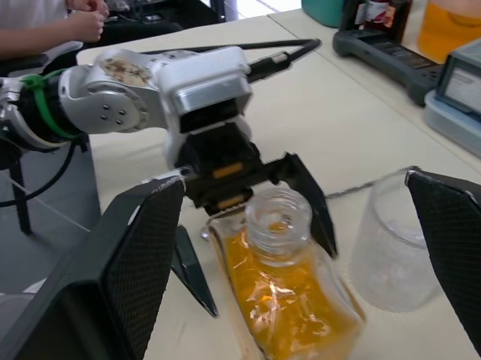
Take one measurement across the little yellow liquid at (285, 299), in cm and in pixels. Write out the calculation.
True size ≈ 4.0 cm
Endpoints: (248, 327), (316, 278)
Apparent size = √((316 - 248)² + (327 - 278)²) = 84 px
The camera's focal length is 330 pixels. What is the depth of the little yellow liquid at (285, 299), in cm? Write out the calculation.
Distance = focal length · true size / apparent size = 330 · 4.0 / 84 = 15.7 cm
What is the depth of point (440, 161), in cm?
38.6
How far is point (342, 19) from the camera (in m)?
0.579
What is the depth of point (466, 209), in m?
0.073
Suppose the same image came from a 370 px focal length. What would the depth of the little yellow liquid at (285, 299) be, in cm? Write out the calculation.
Distance = focal length · true size / apparent size = 370 · 4.0 / 84 = 17.6 cm
